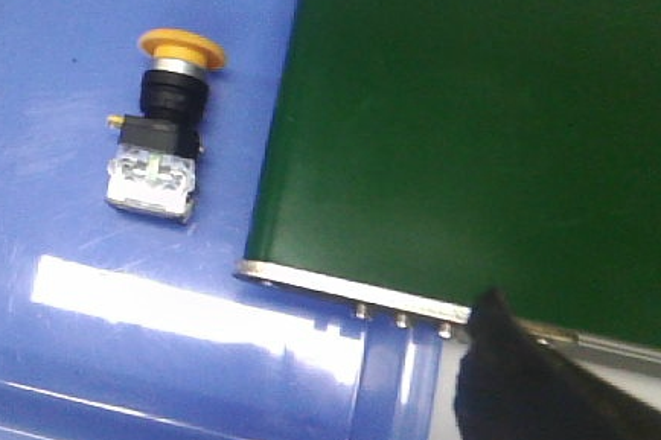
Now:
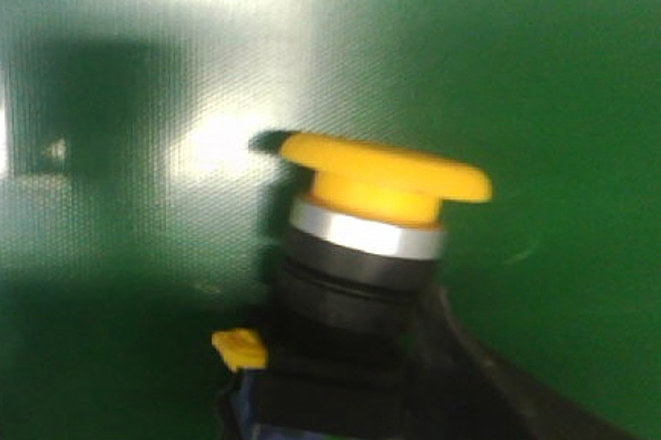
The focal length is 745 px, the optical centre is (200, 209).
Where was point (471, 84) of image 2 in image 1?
out of view
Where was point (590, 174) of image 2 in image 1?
out of view
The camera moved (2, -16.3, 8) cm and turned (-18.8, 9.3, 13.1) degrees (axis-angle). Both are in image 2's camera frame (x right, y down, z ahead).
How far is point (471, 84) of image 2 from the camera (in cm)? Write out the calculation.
Same point in image 1: out of view, so can't triangulate
Depth by eye ≈ 16.4 cm
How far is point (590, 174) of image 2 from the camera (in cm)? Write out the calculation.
Same point in image 1: out of view, so can't triangulate
Depth by eye ≈ 16.9 cm
